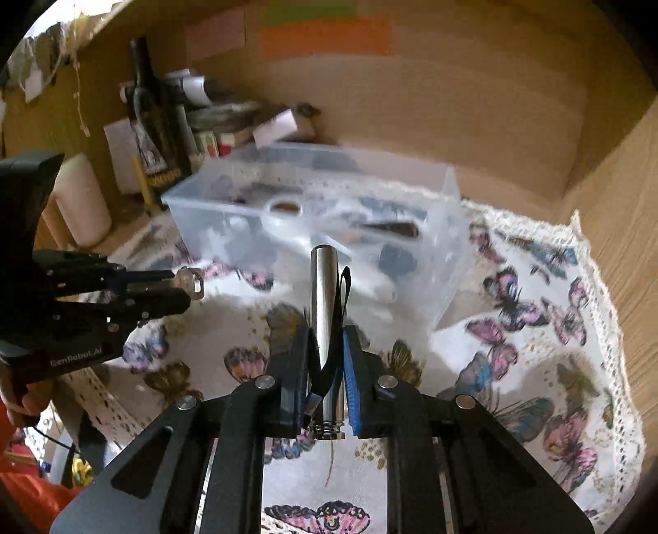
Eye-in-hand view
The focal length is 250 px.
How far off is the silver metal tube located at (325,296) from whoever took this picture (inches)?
4.9 inches, roughly.
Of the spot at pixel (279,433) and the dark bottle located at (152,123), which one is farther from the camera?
I'd go with the dark bottle located at (152,123).
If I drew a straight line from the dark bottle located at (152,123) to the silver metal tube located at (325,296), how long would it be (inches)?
Around 13.2 inches, point to point.
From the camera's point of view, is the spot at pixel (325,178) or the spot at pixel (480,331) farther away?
The spot at pixel (325,178), by depth.
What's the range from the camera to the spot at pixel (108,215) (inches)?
The spot at pixel (108,215) sits about 12.4 inches away.
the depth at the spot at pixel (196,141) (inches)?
It's roughly 12.4 inches from the lens.
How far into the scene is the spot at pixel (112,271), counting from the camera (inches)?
Somewhere near 5.5 inches.
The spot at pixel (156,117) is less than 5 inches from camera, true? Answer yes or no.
No.
